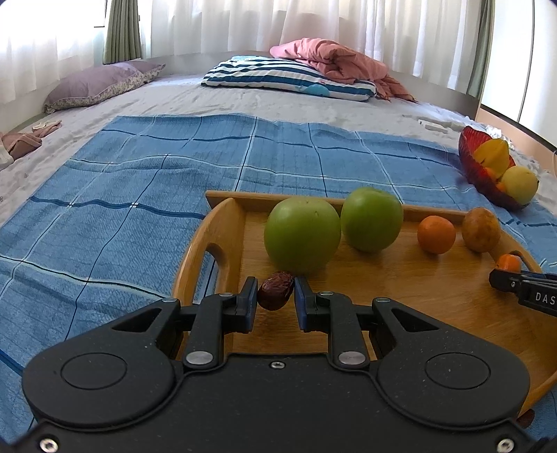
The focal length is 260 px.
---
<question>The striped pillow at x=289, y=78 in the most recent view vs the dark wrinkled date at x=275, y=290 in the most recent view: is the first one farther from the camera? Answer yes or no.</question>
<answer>Yes.</answer>
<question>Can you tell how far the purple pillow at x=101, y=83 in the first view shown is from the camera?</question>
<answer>81.7 cm.</answer>
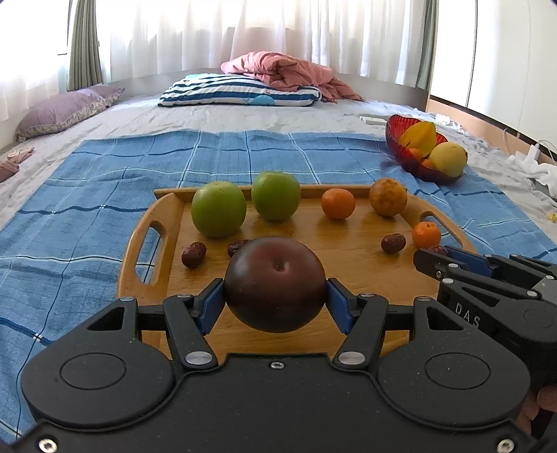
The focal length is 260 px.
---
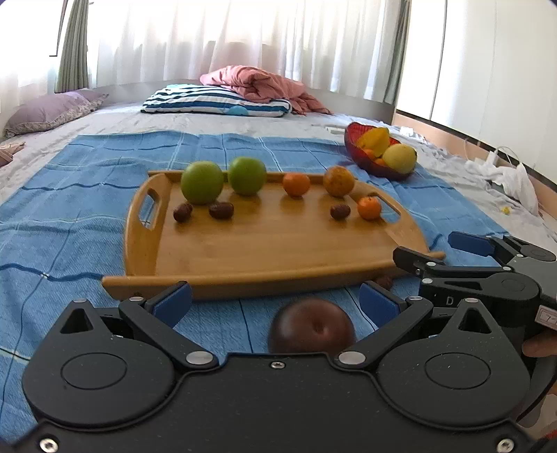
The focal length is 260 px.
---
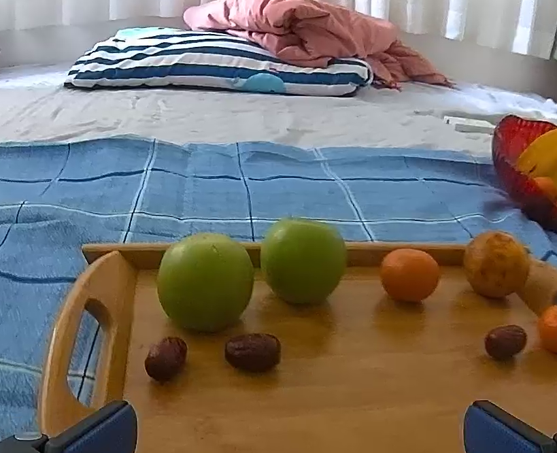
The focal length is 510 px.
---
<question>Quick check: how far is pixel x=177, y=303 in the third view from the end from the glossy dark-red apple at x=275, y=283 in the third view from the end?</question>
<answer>5.2 cm.</answer>
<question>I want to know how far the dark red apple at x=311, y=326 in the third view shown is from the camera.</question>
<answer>16.0 cm.</answer>
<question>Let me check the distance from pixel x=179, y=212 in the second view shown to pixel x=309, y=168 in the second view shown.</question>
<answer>25.0 cm.</answer>
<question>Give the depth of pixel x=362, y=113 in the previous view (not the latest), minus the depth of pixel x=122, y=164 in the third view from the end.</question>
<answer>139.0 cm.</answer>
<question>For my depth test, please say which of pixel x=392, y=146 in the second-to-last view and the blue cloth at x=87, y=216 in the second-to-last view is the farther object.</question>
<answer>Pixel x=392, y=146 in the second-to-last view.</answer>
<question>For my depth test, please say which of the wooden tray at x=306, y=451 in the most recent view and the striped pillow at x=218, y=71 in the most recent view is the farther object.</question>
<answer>The striped pillow.</answer>
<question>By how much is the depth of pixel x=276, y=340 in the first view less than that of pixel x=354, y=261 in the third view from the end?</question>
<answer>10.3 cm.</answer>
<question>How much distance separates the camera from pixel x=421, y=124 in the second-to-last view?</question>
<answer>140.5 cm.</answer>
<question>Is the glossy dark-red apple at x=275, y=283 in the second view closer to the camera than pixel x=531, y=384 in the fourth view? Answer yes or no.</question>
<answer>Yes.</answer>
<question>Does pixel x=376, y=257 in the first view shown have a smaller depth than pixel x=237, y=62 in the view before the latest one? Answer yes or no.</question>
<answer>Yes.</answer>
